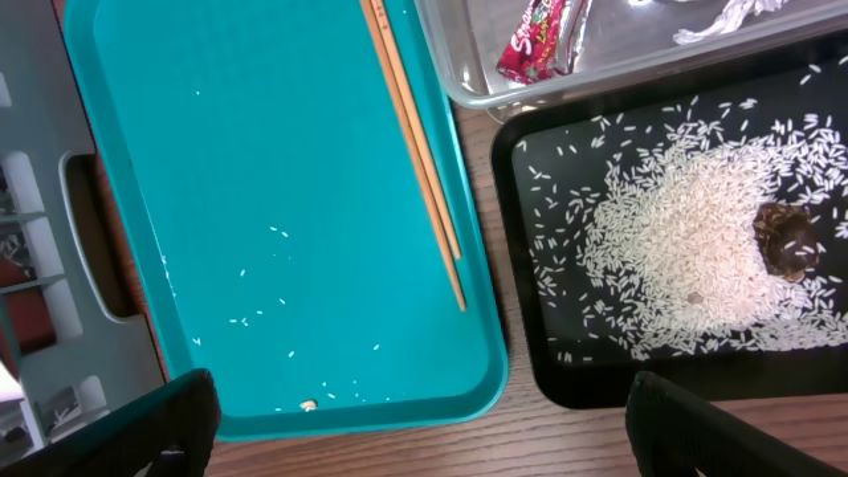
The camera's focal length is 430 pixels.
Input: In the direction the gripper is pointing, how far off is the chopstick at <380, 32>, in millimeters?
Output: 258 mm
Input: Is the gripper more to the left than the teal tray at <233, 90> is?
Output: no
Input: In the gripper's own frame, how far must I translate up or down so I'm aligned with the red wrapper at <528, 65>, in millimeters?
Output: 58 mm up
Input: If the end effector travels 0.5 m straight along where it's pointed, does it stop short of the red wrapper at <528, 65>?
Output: no
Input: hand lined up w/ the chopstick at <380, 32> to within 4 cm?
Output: no
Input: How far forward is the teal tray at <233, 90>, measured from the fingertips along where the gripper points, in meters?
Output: 0.283 m
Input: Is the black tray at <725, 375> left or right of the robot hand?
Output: right
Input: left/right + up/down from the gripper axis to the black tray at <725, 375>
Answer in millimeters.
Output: 191 mm right, then 120 mm down
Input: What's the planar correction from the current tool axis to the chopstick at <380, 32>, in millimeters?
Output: 29 mm left, then 77 mm up
